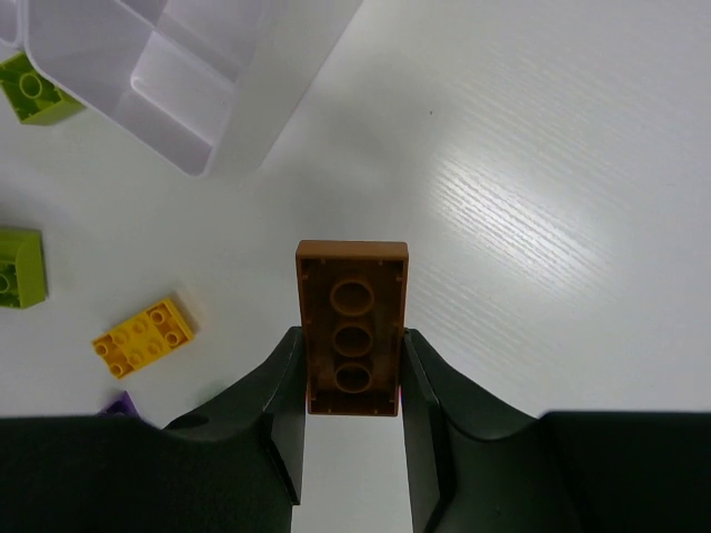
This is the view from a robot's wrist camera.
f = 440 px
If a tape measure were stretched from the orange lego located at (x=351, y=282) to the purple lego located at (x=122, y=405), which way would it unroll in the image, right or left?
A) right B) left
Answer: B
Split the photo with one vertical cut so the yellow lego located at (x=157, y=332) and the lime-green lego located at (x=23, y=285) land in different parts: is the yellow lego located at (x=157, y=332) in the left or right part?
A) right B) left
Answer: A
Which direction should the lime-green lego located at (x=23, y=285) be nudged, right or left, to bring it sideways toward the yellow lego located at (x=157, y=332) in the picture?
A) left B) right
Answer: B
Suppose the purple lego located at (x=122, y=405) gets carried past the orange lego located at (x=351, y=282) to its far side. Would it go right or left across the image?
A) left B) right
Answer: B
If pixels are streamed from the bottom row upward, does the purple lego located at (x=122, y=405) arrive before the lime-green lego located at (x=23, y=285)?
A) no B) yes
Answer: B
